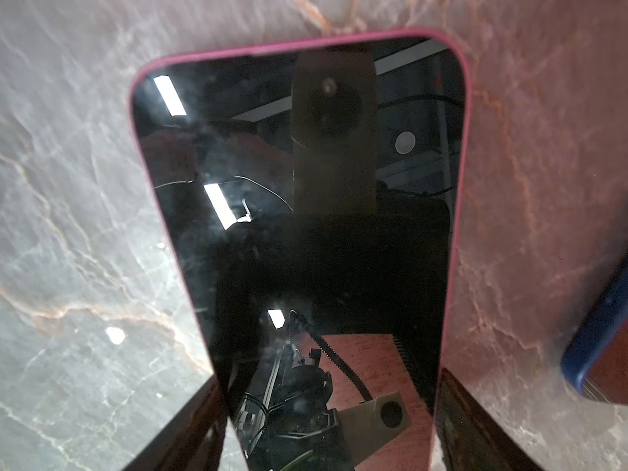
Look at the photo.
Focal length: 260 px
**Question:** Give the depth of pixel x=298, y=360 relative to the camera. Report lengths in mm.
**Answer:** 83 millimetres.

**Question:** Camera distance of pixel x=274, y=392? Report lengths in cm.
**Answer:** 8.8 centimetres.

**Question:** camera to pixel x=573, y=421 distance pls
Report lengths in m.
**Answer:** 0.098 metres.

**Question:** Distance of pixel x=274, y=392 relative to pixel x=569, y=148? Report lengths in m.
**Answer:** 0.107 metres.

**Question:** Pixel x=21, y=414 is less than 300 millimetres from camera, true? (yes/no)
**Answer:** Yes.

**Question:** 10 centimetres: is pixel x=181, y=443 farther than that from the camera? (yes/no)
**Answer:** No.

